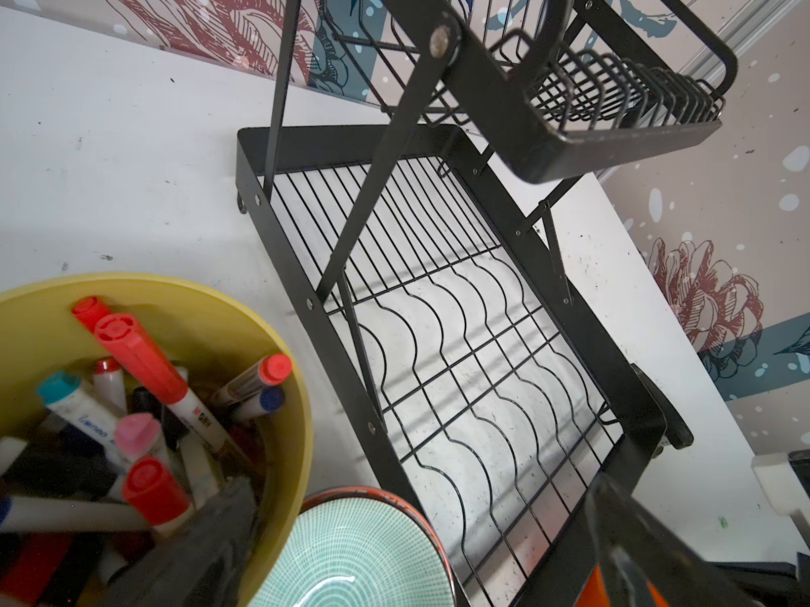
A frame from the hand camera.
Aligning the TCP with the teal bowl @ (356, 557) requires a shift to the left.
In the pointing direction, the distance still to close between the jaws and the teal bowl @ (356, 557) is 5 centimetres.
